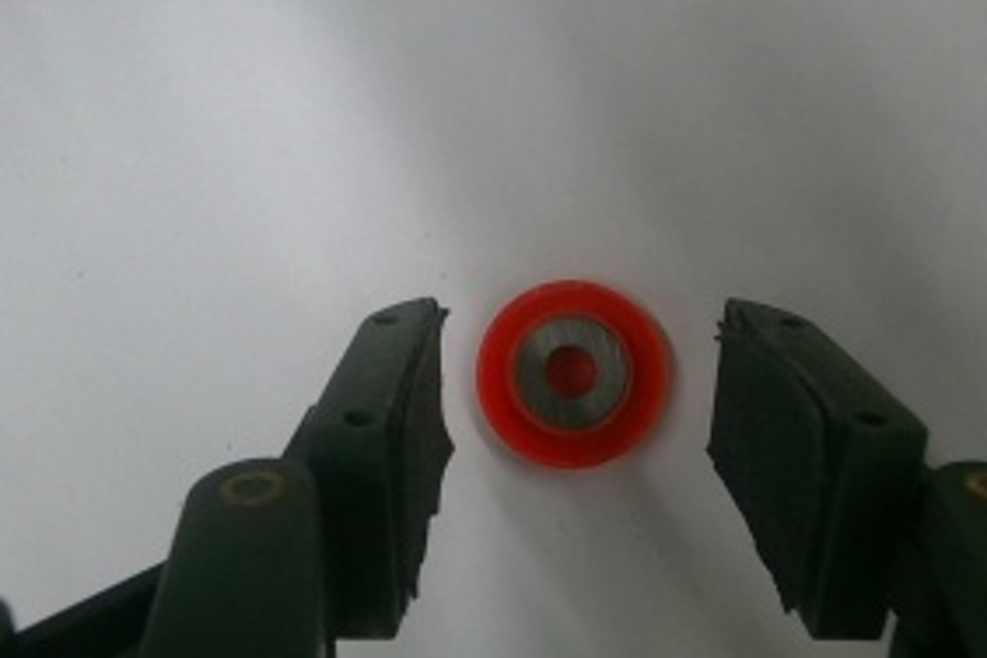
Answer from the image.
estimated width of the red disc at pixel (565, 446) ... 2.9 cm
